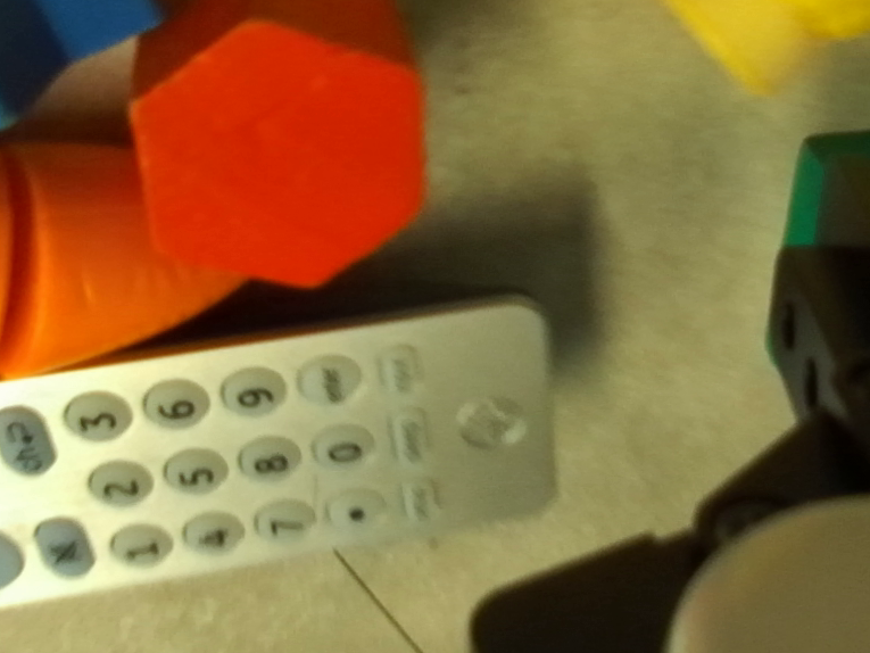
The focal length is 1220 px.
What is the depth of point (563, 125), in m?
0.207
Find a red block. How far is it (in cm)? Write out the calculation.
Location: (274, 112)
Edge pixels: (132, 101), (422, 101)
Span in the image = 422 - 132 = 290 px
Actual span: about 3.5 cm
Distance = focal length * actual span / span in the image = 1220 * 3.5 / 290 = 14.7 cm
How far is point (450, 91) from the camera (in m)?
0.198
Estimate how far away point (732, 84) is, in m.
0.210
